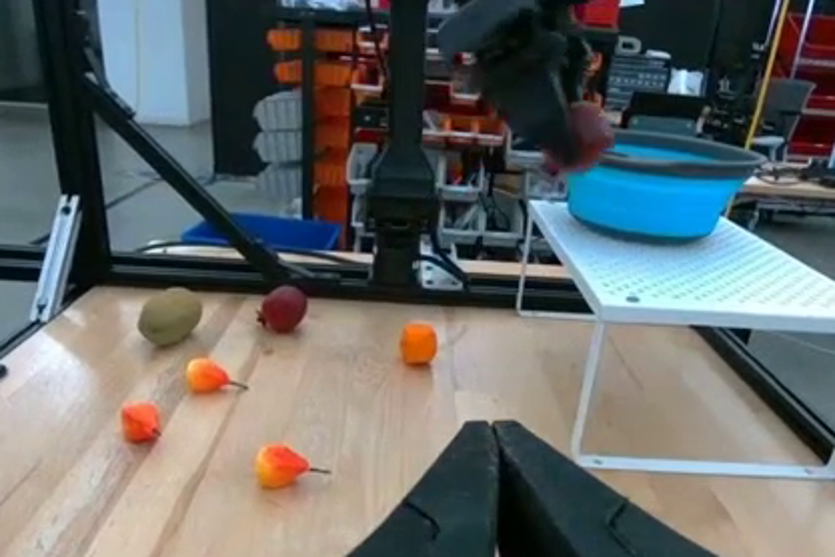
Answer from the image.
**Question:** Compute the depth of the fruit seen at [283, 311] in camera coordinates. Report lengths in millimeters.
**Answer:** Roughly 672 mm from the viewpoint.

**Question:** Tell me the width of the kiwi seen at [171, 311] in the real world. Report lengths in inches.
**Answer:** About 2.2 in.

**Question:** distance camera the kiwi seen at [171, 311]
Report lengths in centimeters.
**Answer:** It's 63.3 cm away.

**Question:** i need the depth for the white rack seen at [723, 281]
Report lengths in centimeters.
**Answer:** Maybe 50.7 cm.

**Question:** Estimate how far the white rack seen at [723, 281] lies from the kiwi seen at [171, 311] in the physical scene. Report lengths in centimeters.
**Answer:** Close to 50.0 cm.

